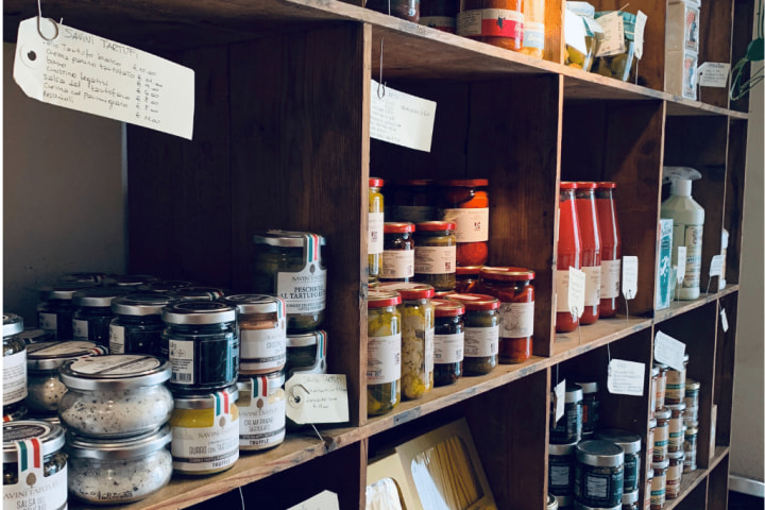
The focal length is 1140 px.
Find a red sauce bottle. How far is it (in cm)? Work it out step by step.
Pixel: (608, 248)
Opposite edges: (606, 183), (611, 316)
Size in the image = sqrt((611 - 606)^2 + (316 - 183)^2) = 133 px
Physical size: about 22.2 cm
Distance from the camera = focal length * physical size / size in the image = 1140 * 22.2 / 133 = 190.3 cm
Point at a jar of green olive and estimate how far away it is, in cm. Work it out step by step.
Pixel: (383, 352)
Opposite edges: (381, 413), (384, 290)
Size in the image = sqrt((384 - 381)^2 + (413 - 290)^2) = 123 px
Physical size: about 14.3 cm
Distance from the camera = focal length * physical size / size in the image = 1140 * 14.3 / 123 = 132.5 cm
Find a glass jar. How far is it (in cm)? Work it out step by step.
Pixel: (566, 255)
Opposite edges: (564, 332), (570, 183)
Size in the image = sqrt((570 - 564)^2 + (332 - 183)^2) = 149 px
Physical size: about 23.1 cm
Distance from the camera = focal length * physical size / size in the image = 1140 * 23.1 / 149 = 176.7 cm
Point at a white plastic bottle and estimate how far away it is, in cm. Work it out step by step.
Pixel: (685, 226)
Opposite edges: (679, 167), (693, 299)
Size in the image = sqrt((693 - 679)^2 + (299 - 167)^2) = 133 px
Physical size: about 24.9 cm
Distance from the camera = focal length * physical size / size in the image = 1140 * 24.9 / 133 = 213.4 cm
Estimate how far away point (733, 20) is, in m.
2.380
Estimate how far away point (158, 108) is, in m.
1.157
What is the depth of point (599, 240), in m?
1.864
